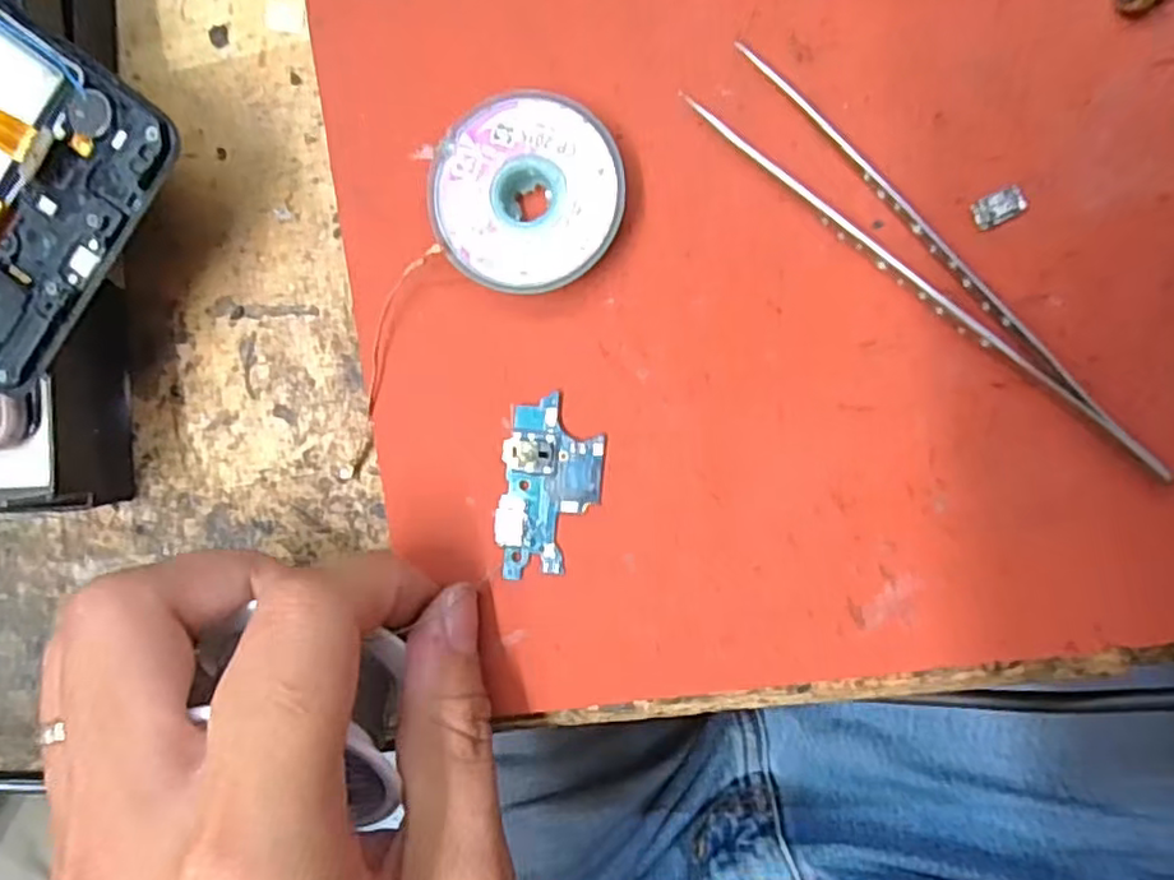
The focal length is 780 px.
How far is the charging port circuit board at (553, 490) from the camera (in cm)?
19.1
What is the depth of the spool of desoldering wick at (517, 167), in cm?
18.4
